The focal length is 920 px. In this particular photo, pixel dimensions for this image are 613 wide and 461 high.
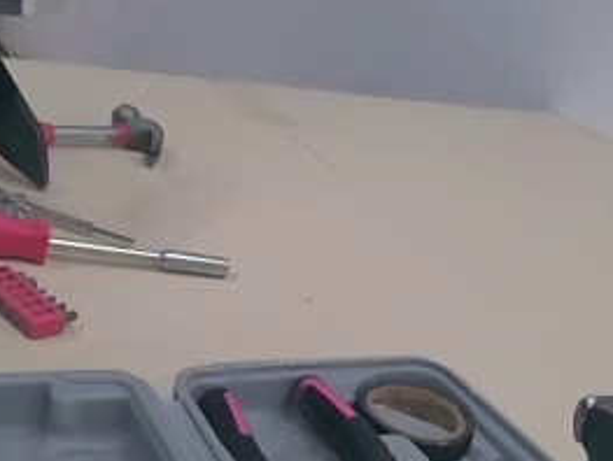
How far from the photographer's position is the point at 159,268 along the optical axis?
435 mm

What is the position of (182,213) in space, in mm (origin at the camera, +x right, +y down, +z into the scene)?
(-69, -9, 505)

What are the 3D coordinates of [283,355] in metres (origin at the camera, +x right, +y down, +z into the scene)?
(-0.010, 0.052, 0.380)

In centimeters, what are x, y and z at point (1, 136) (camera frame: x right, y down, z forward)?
(-16.0, -4.9, 47.2)

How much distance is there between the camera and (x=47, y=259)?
41.8 centimetres

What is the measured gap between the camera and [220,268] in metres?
0.44

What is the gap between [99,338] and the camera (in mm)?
358

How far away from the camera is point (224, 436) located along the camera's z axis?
0.29 m

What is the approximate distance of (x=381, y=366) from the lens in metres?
0.36

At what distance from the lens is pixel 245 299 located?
0.42m

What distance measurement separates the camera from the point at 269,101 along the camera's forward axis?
795 mm

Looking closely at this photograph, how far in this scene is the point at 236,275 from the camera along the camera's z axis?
446 mm
